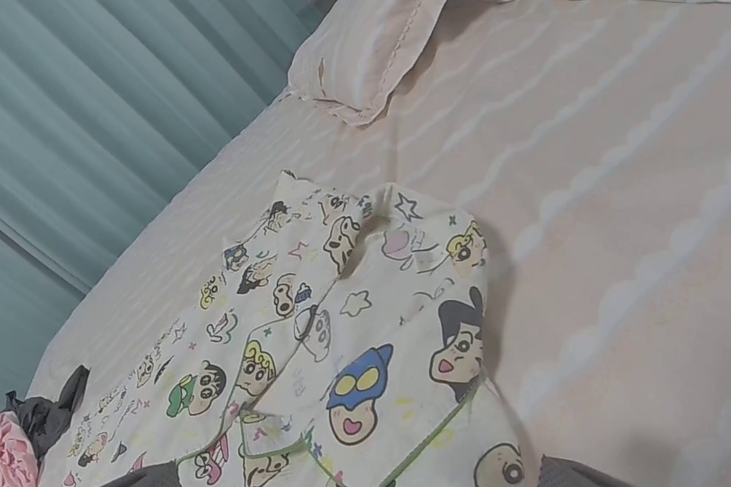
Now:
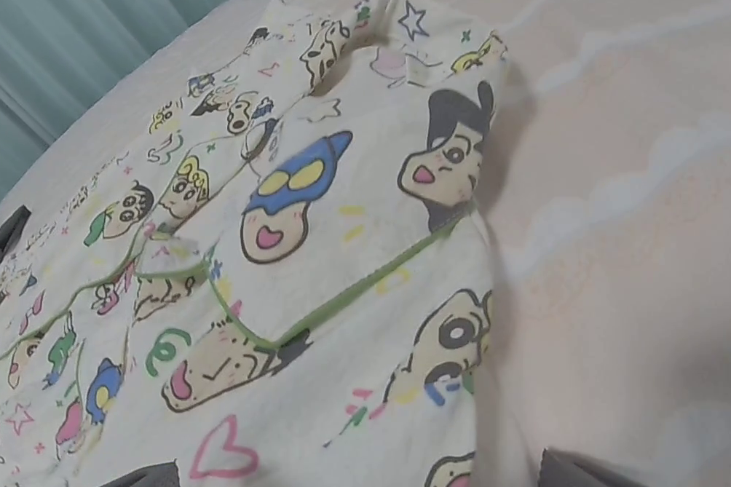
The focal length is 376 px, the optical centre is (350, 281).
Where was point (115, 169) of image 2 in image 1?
[176, 341]
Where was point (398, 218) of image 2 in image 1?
[435, 399]
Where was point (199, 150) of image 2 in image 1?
[258, 334]
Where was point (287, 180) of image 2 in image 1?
[355, 383]
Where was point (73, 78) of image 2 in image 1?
[94, 226]
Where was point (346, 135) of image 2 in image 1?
[389, 347]
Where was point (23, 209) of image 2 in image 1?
[82, 368]
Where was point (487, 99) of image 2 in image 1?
[478, 299]
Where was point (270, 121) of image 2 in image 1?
[313, 307]
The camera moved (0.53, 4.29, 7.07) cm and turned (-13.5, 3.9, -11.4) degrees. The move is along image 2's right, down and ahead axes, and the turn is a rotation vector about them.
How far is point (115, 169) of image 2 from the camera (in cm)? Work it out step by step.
Same point in image 1: (176, 341)
Lens distortion: too large to triangulate
Depth ≈ 35.5 cm
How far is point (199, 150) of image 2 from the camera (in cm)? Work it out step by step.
Same point in image 1: (258, 334)
Lens distortion: too large to triangulate
Depth ≈ 24.2 cm
